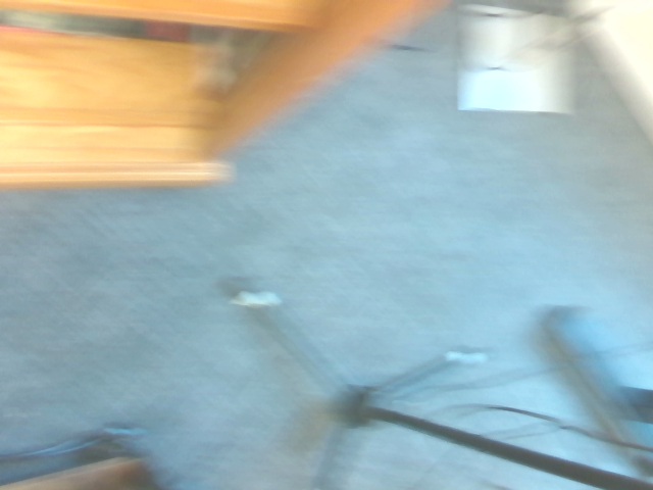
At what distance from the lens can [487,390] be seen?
3.893 ft

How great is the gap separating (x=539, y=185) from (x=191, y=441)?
2.713 feet

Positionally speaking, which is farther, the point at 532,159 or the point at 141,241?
the point at 532,159

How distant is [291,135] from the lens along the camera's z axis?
100.3 centimetres

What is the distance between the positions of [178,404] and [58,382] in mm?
167

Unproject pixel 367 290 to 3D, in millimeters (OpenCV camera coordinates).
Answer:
(70, 89, 1065)

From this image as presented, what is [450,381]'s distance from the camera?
114.2 centimetres

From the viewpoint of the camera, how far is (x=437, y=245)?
113.8 cm

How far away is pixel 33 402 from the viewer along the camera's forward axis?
2.681ft

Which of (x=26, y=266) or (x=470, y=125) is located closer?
(x=26, y=266)

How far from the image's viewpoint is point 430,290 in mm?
1128

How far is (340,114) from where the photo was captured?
104.8cm

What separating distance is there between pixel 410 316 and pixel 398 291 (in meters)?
0.053

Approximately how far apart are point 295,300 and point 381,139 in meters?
0.323

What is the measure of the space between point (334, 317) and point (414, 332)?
0.168 metres

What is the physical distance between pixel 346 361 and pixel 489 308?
327mm

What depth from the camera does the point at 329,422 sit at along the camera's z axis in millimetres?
1023

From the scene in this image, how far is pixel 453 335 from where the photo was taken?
1.152 m

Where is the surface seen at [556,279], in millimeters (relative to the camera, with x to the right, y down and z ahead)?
(472, 83, 1282)

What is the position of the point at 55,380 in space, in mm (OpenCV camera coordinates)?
(-362, 188, 832)
